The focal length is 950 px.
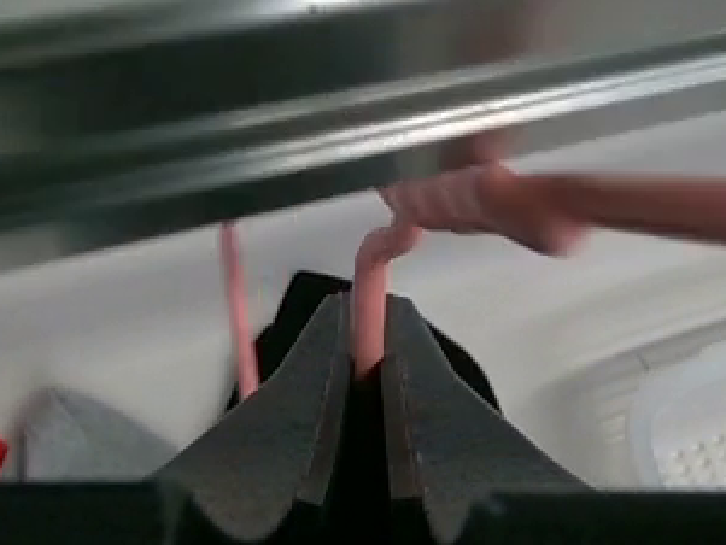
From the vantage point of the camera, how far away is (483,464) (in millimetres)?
83

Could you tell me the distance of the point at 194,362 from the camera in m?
0.544

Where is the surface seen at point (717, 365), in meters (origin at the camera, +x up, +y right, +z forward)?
(-0.049, 0.187, 0.500)

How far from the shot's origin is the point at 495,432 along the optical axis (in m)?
0.092

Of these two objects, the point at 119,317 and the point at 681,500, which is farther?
the point at 119,317

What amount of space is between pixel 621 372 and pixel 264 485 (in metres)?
0.553

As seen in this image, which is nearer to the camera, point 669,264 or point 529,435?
point 529,435

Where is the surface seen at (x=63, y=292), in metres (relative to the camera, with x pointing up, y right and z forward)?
(-0.011, -0.168, 0.538)

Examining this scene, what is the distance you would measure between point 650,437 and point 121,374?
0.933ft

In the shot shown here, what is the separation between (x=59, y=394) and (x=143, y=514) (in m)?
0.505

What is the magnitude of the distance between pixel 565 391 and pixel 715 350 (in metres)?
0.111

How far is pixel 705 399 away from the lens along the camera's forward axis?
542mm

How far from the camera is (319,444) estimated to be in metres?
0.088

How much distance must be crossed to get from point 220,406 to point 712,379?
26.8 centimetres

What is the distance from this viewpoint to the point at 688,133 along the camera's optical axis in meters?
0.670

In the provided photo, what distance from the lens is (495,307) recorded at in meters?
0.595

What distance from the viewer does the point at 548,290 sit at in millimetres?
607

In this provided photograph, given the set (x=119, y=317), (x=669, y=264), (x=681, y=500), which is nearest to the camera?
(x=681, y=500)

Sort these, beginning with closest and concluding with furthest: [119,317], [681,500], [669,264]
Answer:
[681,500]
[119,317]
[669,264]

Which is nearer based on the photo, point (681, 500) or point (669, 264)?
point (681, 500)

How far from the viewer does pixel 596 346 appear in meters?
0.604

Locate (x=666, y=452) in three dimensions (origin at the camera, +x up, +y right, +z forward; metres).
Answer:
(-0.110, 0.187, 0.587)

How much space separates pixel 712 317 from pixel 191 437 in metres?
0.347
